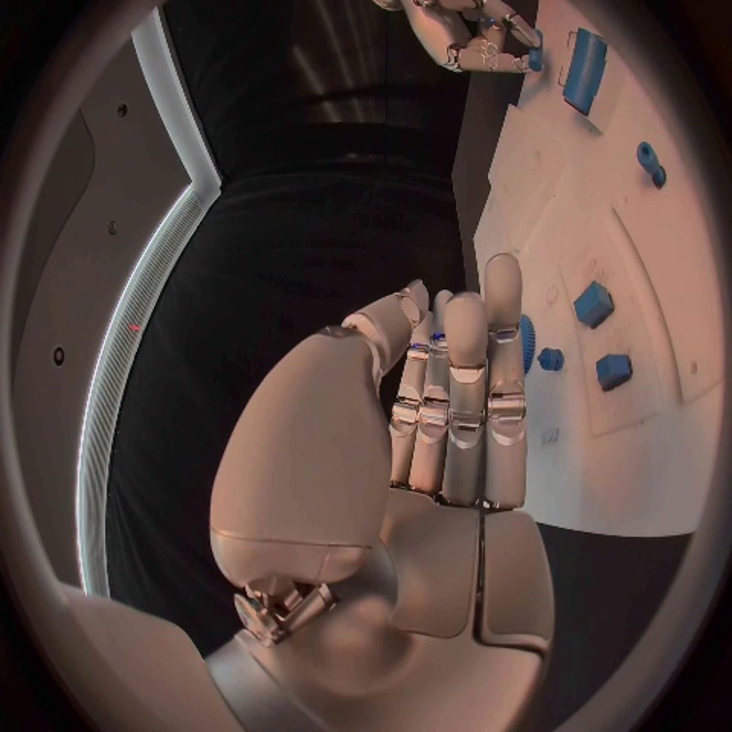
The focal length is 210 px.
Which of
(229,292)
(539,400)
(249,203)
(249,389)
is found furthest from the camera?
(249,203)

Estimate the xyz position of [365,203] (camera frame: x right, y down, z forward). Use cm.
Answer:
(-1.6, -67.2, 94.8)

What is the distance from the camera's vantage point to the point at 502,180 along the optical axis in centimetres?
20.7

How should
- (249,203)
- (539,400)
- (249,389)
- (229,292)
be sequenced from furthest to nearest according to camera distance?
(249,203) > (229,292) > (249,389) > (539,400)

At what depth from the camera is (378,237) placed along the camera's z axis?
33.66 inches

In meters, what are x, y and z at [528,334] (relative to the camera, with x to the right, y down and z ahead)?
(0.156, -0.024, 0.165)

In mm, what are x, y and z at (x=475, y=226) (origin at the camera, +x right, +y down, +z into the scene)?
(207, -217, 336)

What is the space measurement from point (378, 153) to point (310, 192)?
1.656ft

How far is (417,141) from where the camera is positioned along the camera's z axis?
3.140 ft

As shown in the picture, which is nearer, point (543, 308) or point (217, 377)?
point (543, 308)

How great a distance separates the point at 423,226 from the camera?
869 mm

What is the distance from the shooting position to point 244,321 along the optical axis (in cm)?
75.9

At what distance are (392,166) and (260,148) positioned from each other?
3.305 ft

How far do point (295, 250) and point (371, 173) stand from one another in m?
0.658

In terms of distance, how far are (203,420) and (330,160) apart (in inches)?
57.22

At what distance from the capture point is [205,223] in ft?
3.588

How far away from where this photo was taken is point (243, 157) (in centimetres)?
113.3

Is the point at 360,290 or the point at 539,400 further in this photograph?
the point at 360,290

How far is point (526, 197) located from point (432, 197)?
995 millimetres

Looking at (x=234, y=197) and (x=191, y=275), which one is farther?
(x=234, y=197)

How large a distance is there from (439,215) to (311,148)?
986mm

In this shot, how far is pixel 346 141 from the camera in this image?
104.2 cm

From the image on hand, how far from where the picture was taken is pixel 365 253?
82.6 cm
